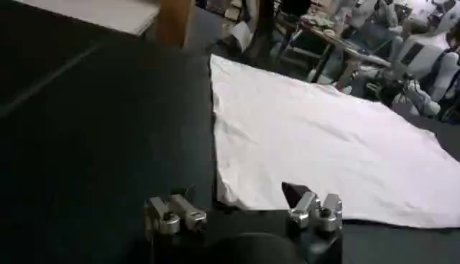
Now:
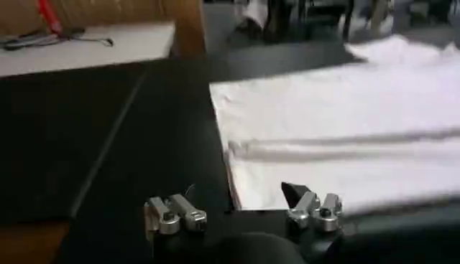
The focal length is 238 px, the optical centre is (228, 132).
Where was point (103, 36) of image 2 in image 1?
out of view
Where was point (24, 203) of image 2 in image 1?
out of view
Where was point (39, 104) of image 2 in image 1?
out of view
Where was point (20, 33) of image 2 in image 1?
out of view
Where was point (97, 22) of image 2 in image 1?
out of view
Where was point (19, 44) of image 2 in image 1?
out of view
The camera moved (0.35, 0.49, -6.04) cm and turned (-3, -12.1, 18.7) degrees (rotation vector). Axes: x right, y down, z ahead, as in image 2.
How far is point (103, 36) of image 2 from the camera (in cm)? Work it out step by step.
Same point in image 1: out of view, so can't triangulate
Depth by eye ≈ 102.8 cm
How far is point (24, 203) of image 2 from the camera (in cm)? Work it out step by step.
Same point in image 1: out of view, so can't triangulate
Depth by eye ≈ 32.0 cm
